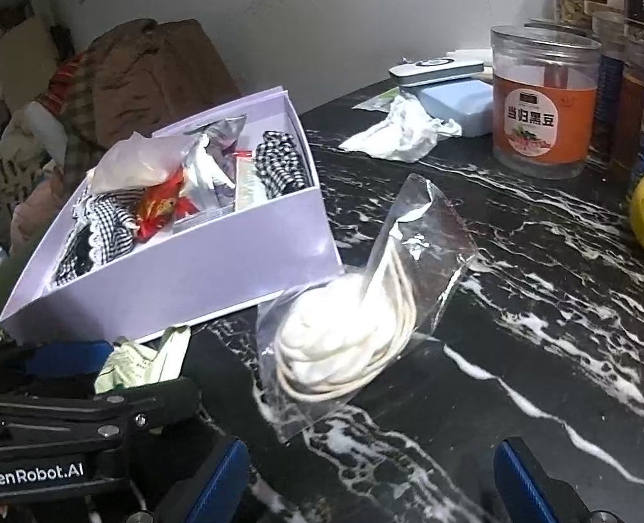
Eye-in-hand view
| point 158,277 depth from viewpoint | 19.6 centimetres |
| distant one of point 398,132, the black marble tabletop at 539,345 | point 398,132 |
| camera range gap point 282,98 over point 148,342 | 13.9 centimetres |
